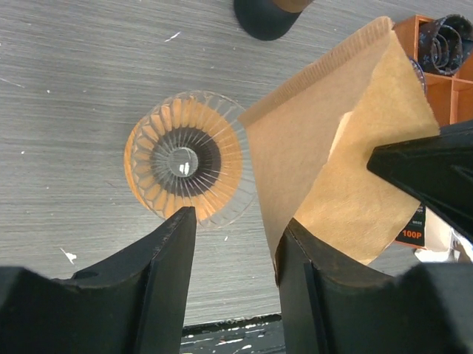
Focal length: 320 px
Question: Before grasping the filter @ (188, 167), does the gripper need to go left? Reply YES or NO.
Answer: YES

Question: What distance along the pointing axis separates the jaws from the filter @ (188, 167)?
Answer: 98 mm from the fingertips.

